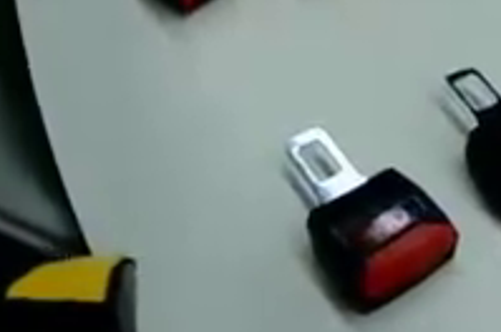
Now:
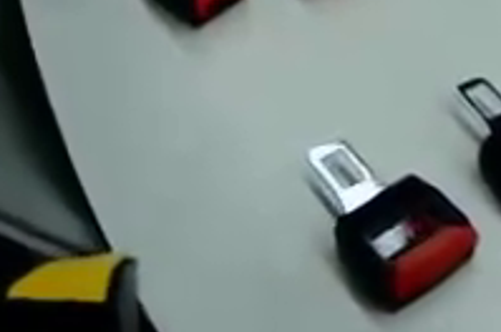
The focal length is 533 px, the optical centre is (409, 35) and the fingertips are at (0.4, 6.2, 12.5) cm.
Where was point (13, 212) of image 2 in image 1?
[1, 204]
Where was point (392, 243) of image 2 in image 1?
[367, 240]
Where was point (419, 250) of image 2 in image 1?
[395, 248]
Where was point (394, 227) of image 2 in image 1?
[369, 223]
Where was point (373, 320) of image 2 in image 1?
[346, 322]
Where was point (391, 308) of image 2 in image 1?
[364, 309]
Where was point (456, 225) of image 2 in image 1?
[435, 222]
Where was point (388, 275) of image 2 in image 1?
[362, 274]
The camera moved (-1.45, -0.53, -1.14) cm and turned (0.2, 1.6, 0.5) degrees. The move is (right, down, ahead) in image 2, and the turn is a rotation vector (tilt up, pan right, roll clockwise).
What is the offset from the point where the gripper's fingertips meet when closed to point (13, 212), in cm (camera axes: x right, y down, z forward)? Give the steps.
Match in image 1: (1, 204)
Lens distortion: too large to triangulate
Depth by eye ≈ 18.5 cm
Right of the camera ≈ -18.3 cm
Down from the camera ≈ 8.2 cm
Offset = (right, down, depth) - fingertips = (-18.3, 8.2, 18.5) - (0.4, 6.2, 12.5) = (-18.7, 2.0, 6.0) cm
If I closed now, would that point be between the fingertips? no
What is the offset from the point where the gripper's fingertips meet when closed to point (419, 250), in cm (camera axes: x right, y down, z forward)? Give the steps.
Match in image 1: (395, 248)
Lens distortion: significant, but it mostly cancels in the depth
With the camera's turn undone = (395, 248) rotated by (-0.2, -1.6, -0.5) degrees = (382, 251)
Shift in x = 382 - 419 = -37 px
Pixels from centre = 382 - 409 = -27 px
Depth = (focal length × move right - pixels from centre × move ahead) / shift = (533 × (-1.45) - (-27) × (-1.14)) / (-37) = (-772.85 - 30.78) / (-37) = -803.63 / (-37) = 21.7 cm
Right of the camera ≈ 0.4 cm
Down from the camera ≈ 9.3 cm
Offset = (right, down, depth) - fingertips = (0.4, 9.3, 21.7) - (0.4, 6.2, 12.5) = (0.0, 3.1, 9.2) cm
If I closed now, would that point be between the fingertips? no
